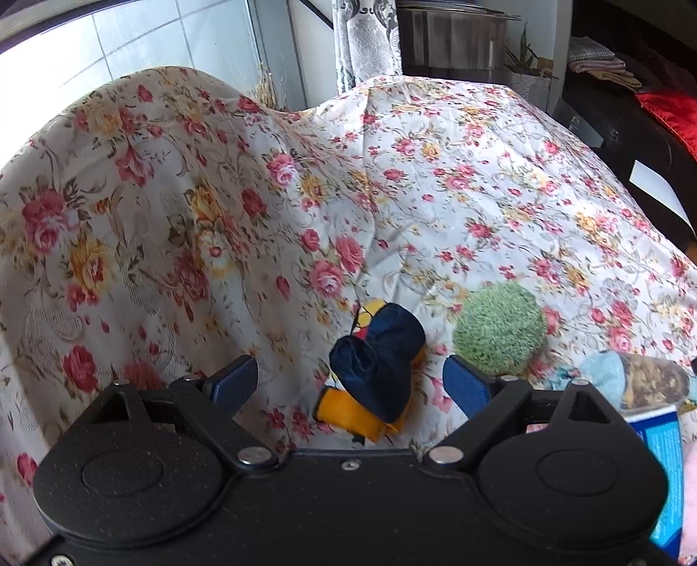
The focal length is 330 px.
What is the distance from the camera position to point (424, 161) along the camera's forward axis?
0.358 meters

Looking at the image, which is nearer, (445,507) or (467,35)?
(445,507)

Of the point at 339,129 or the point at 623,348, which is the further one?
the point at 339,129

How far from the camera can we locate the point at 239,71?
89.9cm

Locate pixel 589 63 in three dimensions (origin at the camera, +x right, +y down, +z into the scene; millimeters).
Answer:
(795, -737, 667)

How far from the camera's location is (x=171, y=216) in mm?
145

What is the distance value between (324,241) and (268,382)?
112 millimetres

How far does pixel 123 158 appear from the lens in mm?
127

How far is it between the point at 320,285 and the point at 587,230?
0.901 feet

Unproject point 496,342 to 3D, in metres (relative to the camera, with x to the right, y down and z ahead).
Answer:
(0.084, 0.034, 0.174)

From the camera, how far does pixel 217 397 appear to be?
3.86 inches

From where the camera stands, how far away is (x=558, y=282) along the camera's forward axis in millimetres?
235

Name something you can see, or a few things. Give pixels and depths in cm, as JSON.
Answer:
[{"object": "green ball", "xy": [499, 333], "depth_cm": 17.3}, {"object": "floral cloth", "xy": [479, 174], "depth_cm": 33.2}, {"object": "navy-and-yellow pouch", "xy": [375, 370], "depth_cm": 15.4}]

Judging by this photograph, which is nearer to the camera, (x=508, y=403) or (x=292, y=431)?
(x=508, y=403)

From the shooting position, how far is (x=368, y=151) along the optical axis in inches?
14.64

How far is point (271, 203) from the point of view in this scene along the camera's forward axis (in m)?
0.226

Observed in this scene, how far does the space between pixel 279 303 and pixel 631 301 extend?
0.297 metres

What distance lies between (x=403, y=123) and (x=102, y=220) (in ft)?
1.172
